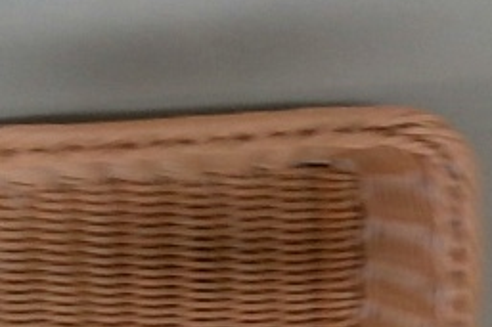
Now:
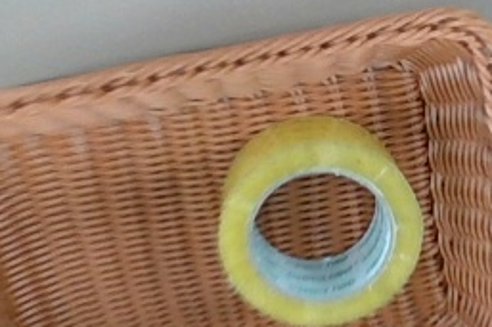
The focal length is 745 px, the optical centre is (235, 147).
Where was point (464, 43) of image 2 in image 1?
[424, 156]
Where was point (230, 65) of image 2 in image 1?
[120, 148]
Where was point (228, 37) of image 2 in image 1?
[127, 100]
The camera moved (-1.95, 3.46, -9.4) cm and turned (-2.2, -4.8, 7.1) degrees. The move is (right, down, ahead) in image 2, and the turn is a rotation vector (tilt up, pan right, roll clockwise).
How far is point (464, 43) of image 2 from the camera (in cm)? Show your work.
In image 1: (424, 156)
Lens distortion: small
With the camera's turn undone = (424, 156) rotated by (2.2, 4.8, -7.1) degrees = (490, 99)
Shift in y = 99 - 43 = 56 px
Pixels from centre = 99 - 147 = -48 px
Depth = (focal length * move down - pixels from centre * move ahead) / shift = (745 * 3.46 - (-48) * (-9.4)) / 56 = (2577.7 - 451.2) / 56 = 2126.5 / 56 = 38.0 cm
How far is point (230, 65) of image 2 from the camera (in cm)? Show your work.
In image 1: (120, 148)
Lens distortion: small
With the camera's turn undone = (120, 148) rotated by (2.2, 4.8, -7.1) degrees = (182, 130)
Shift in y = 130 - 65 = 65 px
Pixels from centre = 130 - 147 = -17 px
Depth = (focal length * move down - pixels from centre * move ahead) / shift = (745 * 3.46 - (-17) * (-9.4)) / 65 = (2577.7 - 159.8) / 65 = 2417.9 / 65 = 37.2 cm
